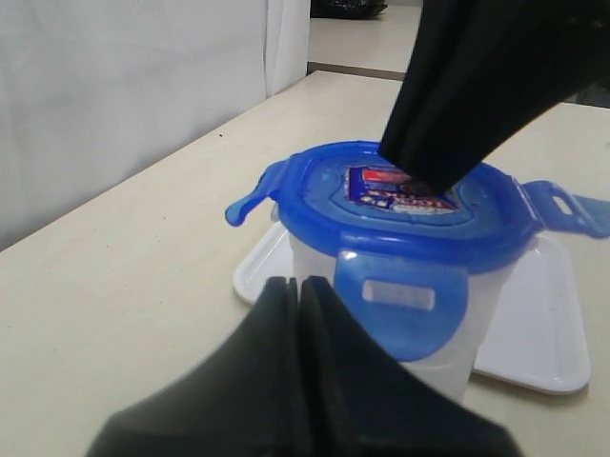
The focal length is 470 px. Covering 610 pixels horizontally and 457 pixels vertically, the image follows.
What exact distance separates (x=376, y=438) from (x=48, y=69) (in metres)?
0.492

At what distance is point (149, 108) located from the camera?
1.918 feet

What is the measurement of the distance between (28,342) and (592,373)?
1.261ft

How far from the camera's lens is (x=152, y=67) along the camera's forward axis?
22.78 inches

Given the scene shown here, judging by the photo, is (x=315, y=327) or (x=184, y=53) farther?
(x=184, y=53)

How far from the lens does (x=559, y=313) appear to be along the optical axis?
0.361m

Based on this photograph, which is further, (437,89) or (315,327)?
(437,89)

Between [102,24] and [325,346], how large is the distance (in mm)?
517

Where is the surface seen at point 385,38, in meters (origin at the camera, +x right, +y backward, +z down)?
(0.241, -1.385, -0.496)

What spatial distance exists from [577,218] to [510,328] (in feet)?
0.815

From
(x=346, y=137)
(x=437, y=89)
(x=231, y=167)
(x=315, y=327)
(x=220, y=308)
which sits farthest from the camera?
(x=346, y=137)

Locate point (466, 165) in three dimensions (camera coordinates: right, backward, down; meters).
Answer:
(0.042, -0.122, -0.011)

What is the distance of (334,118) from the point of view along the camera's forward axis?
0.765 metres

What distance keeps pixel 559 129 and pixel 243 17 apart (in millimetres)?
523

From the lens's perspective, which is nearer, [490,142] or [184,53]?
[490,142]

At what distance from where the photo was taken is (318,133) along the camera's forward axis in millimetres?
703

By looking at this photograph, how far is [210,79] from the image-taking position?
696 mm

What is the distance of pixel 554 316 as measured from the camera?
358mm

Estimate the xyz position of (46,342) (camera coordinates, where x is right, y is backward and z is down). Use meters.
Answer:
(-0.180, -0.331, 0.094)

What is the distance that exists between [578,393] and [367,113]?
0.563 m

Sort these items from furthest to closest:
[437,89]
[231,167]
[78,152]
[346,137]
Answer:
1. [346,137]
2. [231,167]
3. [78,152]
4. [437,89]

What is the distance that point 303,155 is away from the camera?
164 millimetres

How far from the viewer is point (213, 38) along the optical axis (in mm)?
683
